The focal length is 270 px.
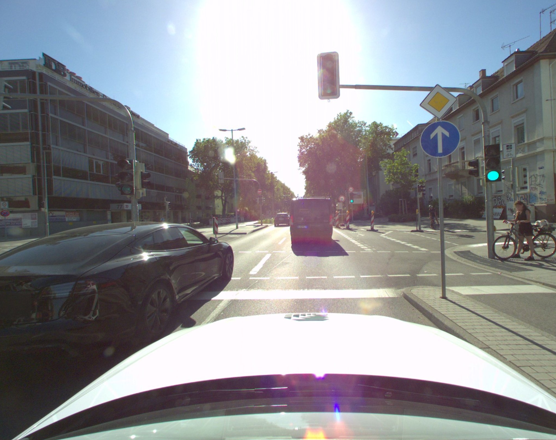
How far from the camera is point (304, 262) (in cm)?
826

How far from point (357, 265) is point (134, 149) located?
7.99 metres

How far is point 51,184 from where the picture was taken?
30375 mm

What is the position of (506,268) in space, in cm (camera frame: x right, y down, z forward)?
(574, 122, 621)

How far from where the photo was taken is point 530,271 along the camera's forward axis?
5791mm

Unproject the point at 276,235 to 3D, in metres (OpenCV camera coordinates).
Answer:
(0.02, 0.99, 18.02)

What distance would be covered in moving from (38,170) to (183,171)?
32.0 m

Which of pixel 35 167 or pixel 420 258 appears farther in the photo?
pixel 35 167

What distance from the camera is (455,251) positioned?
9.27 meters

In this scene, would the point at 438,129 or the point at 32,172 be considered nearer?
the point at 438,129

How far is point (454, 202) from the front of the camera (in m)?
26.4

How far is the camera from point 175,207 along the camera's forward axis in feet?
187

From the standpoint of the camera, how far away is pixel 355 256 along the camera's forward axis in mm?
8884

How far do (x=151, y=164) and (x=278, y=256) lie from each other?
153 ft

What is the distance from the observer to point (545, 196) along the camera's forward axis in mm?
17187

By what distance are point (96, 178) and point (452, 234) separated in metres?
40.3

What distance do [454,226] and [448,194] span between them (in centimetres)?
1397

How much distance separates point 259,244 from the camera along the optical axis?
514 inches

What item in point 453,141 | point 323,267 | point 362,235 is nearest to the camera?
point 453,141

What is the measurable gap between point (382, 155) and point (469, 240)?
38.4 m

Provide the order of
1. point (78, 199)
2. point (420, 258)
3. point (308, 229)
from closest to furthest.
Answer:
point (420, 258) → point (308, 229) → point (78, 199)

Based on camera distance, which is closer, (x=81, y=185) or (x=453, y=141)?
(x=453, y=141)

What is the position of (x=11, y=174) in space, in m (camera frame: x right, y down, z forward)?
(-26.90, -4.65, 29.75)
